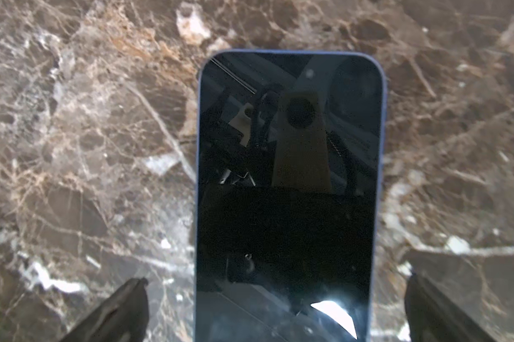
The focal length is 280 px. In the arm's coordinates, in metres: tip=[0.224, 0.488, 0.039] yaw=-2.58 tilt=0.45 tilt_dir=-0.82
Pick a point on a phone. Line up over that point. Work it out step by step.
Phone: at (292, 109)
Spot straight below the gripper: (278, 261)
Error right in the image ≈ 0.005 m
Error up in the image ≈ 0.059 m
Image right, in the arm's axes = (cos(yaw), sin(yaw)) = (cos(-2.58), sin(-2.58)) = (-0.846, -0.533)
Image up, in the arm's axes = (-sin(yaw), cos(yaw)) = (0.533, -0.846)
Move = error right × image right + error up × image up = 0.005 × (-0.846, -0.533) + 0.059 × (0.533, -0.846) = (0.027, -0.053) m
Goal = tip + move = (0.224, 0.488) + (0.027, -0.053) = (0.251, 0.435) m
Distance to move = √(0.027² + (-0.053)²) = 0.059 m
Lined up to begin with (within 0.02 m)? 0.059 ≥ 0.02, so no
